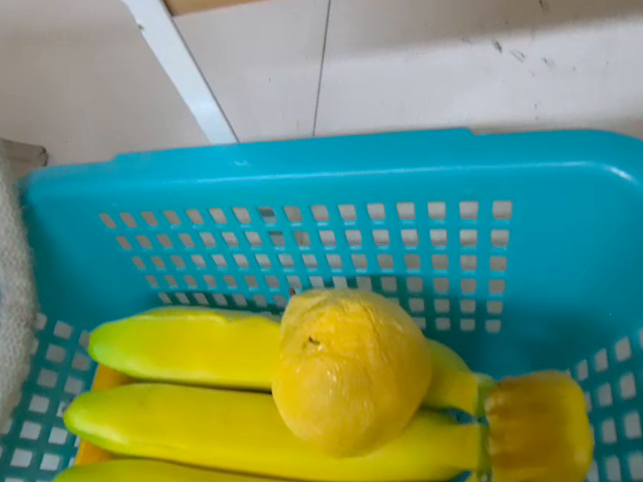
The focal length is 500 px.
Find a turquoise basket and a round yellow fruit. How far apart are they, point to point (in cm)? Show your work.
Turquoise basket: at (550, 246), depth ~ 17.2 cm
Round yellow fruit: at (356, 364), depth ~ 15.8 cm
Offset across the image ~ 7.6 cm
Depth offset = 17.2 - 15.8 = 1.4 cm
Distance = sqrt(offset across the image**2 + depth offset**2) = sqrt(7.6**2 + 1.4**2) = 7.7 cm
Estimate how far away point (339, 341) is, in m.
0.16
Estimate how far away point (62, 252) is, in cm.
22.6
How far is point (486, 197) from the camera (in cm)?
16.5
